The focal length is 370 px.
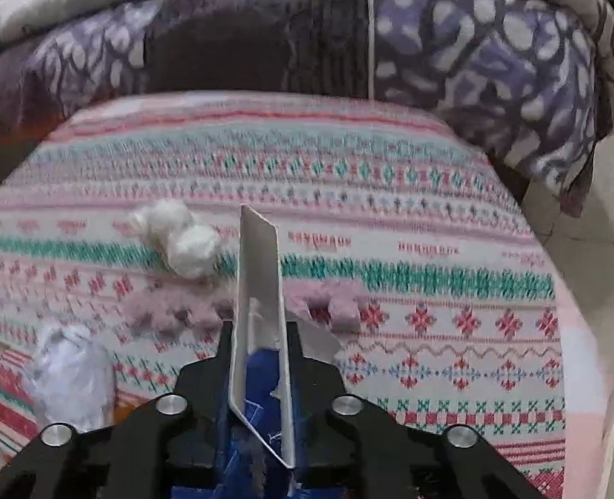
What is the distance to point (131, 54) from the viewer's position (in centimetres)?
38.6

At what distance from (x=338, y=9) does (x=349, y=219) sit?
9.19 inches

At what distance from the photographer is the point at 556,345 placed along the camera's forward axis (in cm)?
18.7

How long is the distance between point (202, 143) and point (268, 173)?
8.0 cm

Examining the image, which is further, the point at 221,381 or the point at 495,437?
the point at 495,437

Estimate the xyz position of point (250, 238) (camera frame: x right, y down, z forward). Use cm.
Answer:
(-2.0, -0.4, 13.3)

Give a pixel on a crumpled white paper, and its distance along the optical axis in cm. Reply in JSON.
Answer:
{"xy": [74, 380], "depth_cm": 17.0}

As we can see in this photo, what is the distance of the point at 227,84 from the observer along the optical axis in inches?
15.14

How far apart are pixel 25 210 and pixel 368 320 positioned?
0.357m

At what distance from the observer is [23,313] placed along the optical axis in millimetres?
244

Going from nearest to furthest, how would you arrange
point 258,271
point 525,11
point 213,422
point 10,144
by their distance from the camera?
point 213,422 → point 258,271 → point 525,11 → point 10,144

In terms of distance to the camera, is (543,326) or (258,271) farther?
(543,326)

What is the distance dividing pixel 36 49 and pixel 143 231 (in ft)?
1.724

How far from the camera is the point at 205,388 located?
8.5 cm

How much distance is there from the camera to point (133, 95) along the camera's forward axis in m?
0.412

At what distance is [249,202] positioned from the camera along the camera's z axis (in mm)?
270

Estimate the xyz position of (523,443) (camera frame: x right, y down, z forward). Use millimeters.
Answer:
(123, 106, 161)

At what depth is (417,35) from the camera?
12.37 inches
